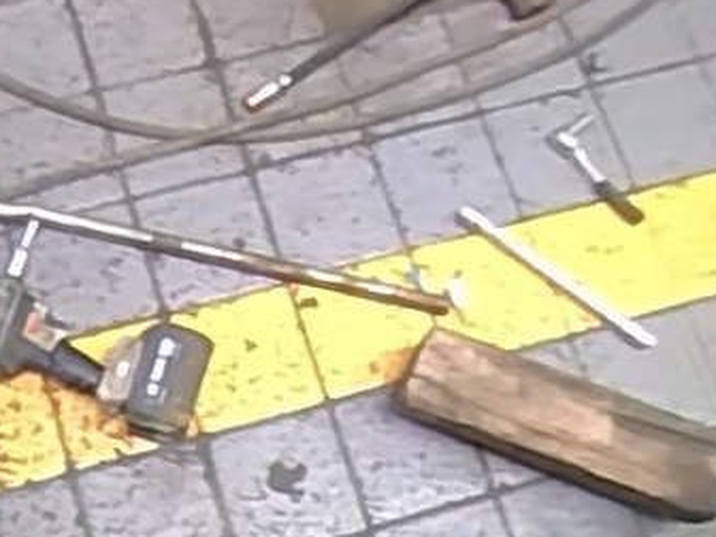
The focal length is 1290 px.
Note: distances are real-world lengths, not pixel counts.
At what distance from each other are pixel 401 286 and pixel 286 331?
0.499 ft

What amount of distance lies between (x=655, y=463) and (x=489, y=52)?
575 millimetres

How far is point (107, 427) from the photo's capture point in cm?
146.6

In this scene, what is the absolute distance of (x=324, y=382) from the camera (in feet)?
5.011

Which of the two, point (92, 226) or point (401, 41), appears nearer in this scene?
point (92, 226)

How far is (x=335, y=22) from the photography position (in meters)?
1.727

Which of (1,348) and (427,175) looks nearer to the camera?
(1,348)

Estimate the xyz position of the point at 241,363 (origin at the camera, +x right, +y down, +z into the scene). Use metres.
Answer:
(-0.139, 0.112, 1.517)

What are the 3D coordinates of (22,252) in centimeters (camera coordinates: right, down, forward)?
(-40.5, -2.0, 151.8)

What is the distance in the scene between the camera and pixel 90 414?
1467 millimetres

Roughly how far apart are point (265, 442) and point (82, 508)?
0.224 meters

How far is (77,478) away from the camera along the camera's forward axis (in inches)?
56.74

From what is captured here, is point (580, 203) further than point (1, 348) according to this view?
Yes

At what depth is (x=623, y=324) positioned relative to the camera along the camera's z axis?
1.594 meters

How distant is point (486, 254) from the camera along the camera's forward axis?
63.30 inches

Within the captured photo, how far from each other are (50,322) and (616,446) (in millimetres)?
642

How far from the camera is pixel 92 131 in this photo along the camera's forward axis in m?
1.603

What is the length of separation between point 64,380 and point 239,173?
349 millimetres

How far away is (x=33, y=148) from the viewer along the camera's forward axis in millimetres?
1583

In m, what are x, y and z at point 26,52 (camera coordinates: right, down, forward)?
(-0.433, -0.282, 1.654)

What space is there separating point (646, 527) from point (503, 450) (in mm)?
182
